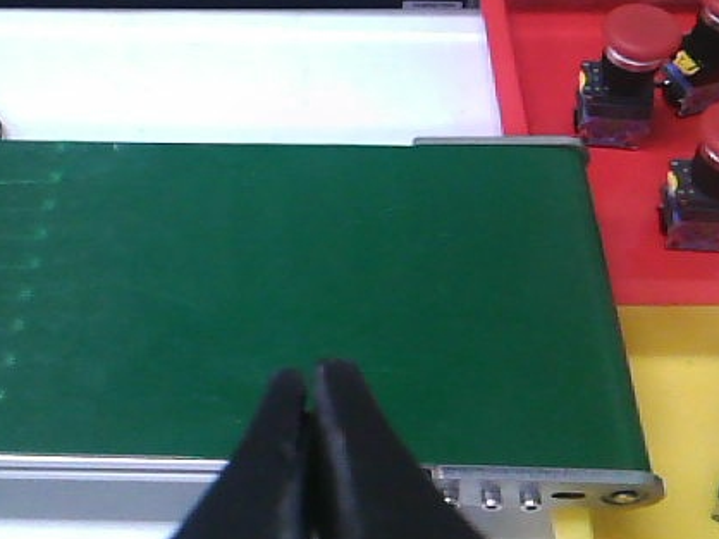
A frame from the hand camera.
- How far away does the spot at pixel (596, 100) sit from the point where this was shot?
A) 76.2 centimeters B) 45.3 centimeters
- B
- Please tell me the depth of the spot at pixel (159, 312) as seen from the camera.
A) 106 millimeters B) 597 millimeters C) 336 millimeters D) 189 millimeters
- C
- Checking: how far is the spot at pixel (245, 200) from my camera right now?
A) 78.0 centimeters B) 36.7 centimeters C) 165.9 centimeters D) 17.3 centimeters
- B
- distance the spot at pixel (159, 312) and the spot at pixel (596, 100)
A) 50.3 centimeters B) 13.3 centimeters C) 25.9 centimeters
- C
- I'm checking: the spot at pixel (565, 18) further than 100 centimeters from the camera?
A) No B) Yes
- A
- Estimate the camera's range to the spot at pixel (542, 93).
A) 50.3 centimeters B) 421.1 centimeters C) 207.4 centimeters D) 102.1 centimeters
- A
